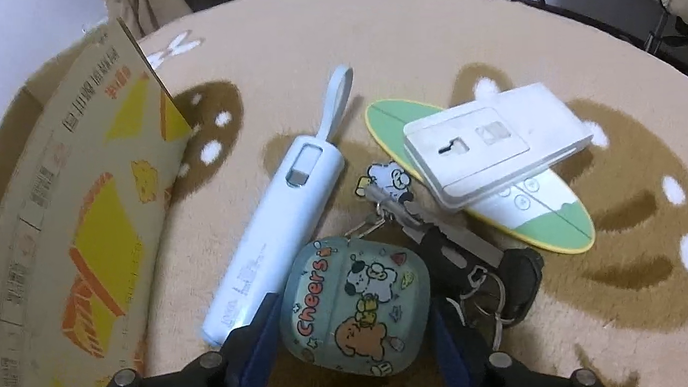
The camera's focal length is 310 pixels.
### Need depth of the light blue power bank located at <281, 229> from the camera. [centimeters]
13.1 centimeters

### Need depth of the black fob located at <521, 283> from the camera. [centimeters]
11.9 centimeters

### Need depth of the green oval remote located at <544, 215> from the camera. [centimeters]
12.9 centimeters

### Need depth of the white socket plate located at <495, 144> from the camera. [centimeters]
13.3 centimeters

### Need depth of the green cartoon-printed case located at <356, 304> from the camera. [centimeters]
10.7 centimeters

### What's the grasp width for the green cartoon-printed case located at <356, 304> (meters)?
0.055 meters

